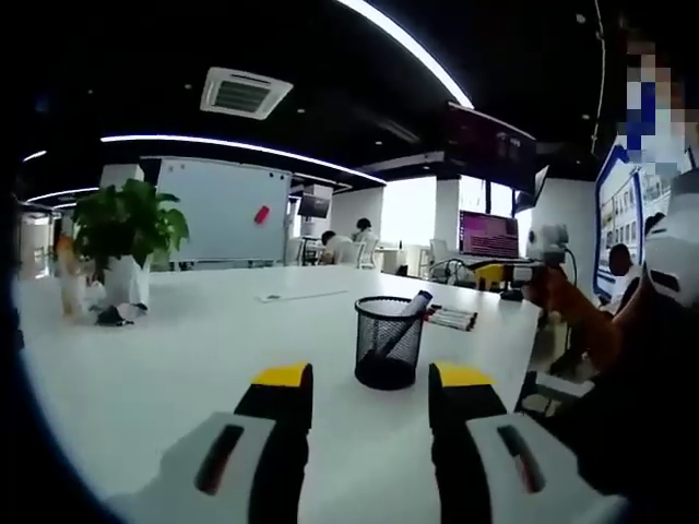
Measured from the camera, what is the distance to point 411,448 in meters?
0.158

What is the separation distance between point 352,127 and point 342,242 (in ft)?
6.377

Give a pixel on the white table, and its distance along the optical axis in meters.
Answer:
(197, 360), 0.247 meters

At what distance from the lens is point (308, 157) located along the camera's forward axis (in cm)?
429.7

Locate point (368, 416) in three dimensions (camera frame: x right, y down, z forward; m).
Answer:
(0.005, 0.159, 0.205)

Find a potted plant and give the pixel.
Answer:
[126,235]

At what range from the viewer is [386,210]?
602.0cm

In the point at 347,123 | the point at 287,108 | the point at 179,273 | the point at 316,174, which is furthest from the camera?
the point at 316,174

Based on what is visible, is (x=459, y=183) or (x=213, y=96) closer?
(x=213, y=96)

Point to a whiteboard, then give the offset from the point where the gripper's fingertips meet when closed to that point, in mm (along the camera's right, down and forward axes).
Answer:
[224, 210], offset (-832, -381, 1050)

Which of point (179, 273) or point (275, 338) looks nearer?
point (275, 338)

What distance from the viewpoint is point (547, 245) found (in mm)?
308

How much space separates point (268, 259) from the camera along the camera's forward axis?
142.5 centimetres

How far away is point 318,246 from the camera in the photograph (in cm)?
378.1

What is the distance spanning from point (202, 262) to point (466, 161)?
1.521 metres

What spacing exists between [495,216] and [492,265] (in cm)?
90.5

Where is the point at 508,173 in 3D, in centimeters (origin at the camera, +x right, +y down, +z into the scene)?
(73.8, -47.1, 94.0)

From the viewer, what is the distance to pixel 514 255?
1019 millimetres

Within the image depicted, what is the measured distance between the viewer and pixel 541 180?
114.4 centimetres

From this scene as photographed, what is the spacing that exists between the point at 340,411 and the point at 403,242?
18.543ft
